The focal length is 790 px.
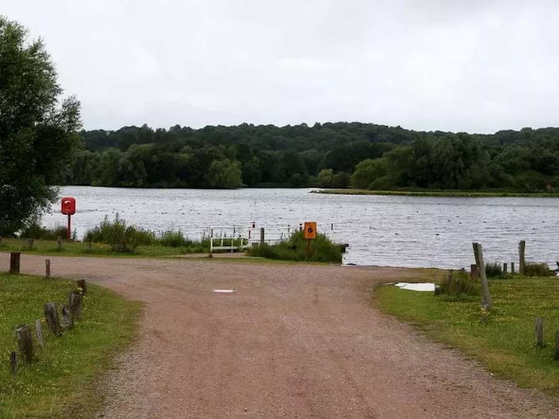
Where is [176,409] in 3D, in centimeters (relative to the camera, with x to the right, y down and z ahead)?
(-132, 257, 1002)

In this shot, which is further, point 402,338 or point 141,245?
point 141,245

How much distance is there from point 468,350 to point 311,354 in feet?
9.78

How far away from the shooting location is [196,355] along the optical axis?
44.1 ft

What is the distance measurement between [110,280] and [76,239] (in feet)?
67.7

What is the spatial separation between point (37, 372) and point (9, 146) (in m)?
35.0

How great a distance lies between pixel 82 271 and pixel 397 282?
10.7 meters

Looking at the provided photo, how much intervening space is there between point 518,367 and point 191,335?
6125 millimetres

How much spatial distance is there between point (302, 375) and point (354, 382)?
0.86m

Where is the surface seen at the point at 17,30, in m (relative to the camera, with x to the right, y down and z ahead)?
(-15.61, -10.67, 46.16)

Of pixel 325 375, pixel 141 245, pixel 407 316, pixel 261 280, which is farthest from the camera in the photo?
pixel 141 245

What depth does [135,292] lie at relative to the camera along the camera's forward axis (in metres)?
21.8

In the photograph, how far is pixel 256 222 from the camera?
77.6 meters

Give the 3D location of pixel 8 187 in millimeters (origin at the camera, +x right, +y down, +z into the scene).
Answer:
(-16083, -1277, 45887)

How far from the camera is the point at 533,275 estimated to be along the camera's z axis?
104ft

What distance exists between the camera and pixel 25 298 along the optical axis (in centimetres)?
1929

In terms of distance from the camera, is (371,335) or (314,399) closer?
(314,399)

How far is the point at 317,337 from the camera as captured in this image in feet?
51.0

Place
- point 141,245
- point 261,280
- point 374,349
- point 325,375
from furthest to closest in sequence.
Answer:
point 141,245
point 261,280
point 374,349
point 325,375

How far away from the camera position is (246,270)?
28.2 m

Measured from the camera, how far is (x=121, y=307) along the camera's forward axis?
62.3 feet

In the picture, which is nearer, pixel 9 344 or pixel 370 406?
pixel 370 406

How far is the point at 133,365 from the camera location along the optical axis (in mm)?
12575
